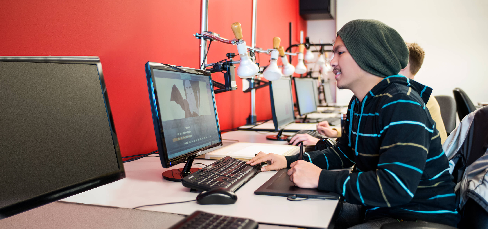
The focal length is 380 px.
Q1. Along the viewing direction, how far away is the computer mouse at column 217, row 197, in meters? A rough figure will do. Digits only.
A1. 0.97

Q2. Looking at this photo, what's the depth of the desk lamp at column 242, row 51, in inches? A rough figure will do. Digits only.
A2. 58

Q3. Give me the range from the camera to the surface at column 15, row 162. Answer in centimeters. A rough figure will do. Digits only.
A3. 79

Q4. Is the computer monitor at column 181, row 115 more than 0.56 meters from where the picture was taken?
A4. yep

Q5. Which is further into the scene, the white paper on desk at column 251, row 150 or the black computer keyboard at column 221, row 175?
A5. white paper on desk

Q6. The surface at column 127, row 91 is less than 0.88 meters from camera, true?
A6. nope

